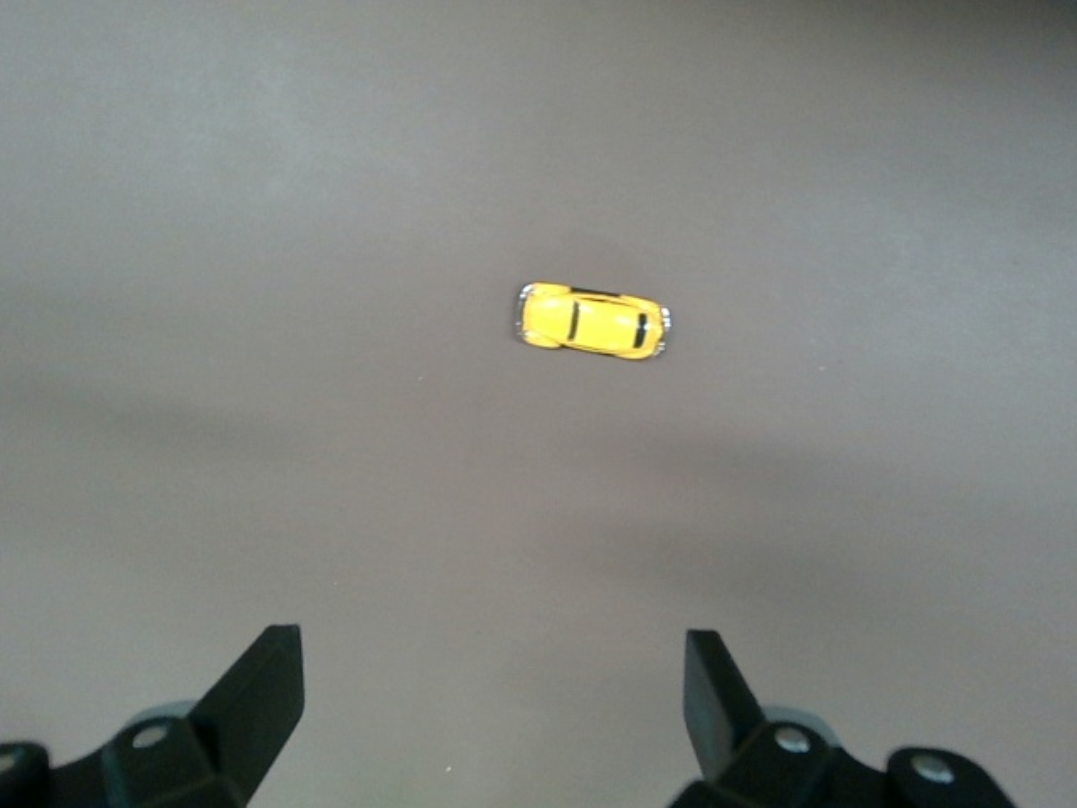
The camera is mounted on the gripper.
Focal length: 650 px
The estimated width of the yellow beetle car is 1.7 in.
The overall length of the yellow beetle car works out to 4.6 in.
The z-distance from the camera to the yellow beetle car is 19.0 in.
